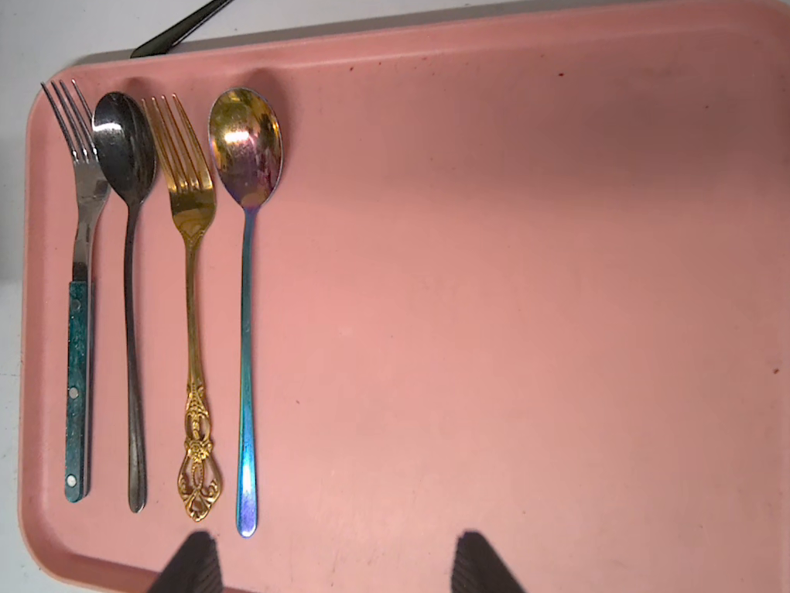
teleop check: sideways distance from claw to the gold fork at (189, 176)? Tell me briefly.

From here, 3.1 inches left.

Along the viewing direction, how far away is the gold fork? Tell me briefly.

Around 10.9 inches.

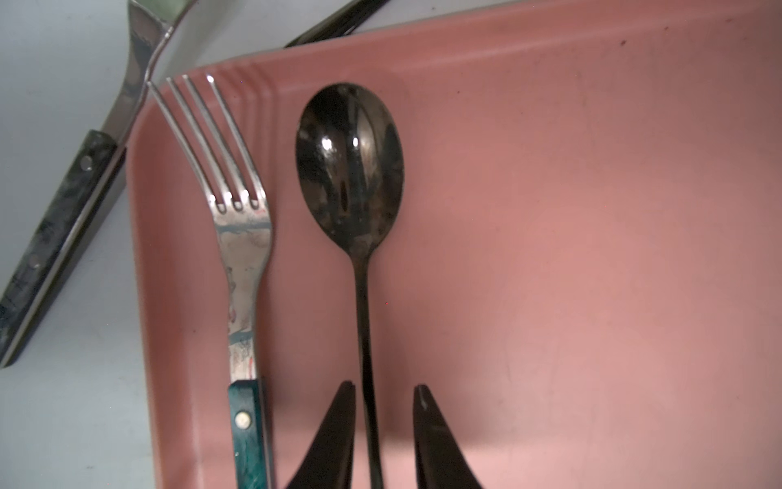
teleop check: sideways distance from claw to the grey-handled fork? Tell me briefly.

From here, 2.3 inches left.

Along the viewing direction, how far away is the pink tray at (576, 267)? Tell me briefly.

Around 4.0 inches.

